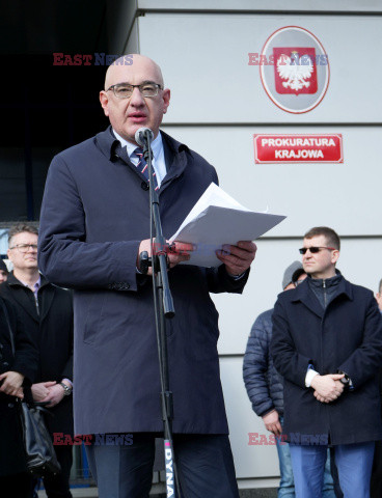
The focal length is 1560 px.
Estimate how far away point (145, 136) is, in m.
5.01
